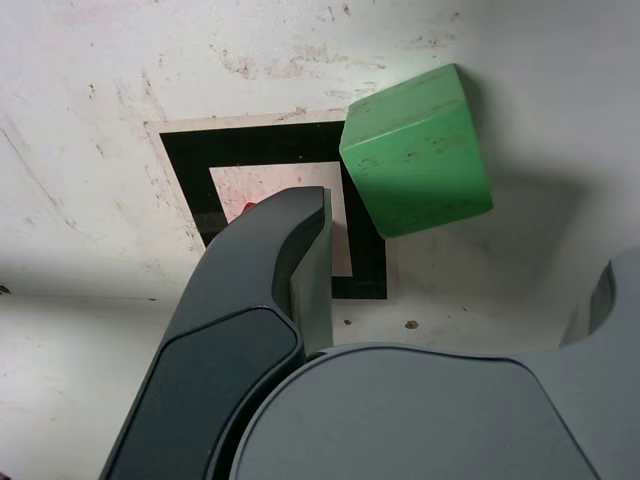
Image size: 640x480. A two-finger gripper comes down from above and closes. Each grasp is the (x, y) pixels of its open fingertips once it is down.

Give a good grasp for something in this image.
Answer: [[339, 168], [503, 111]]

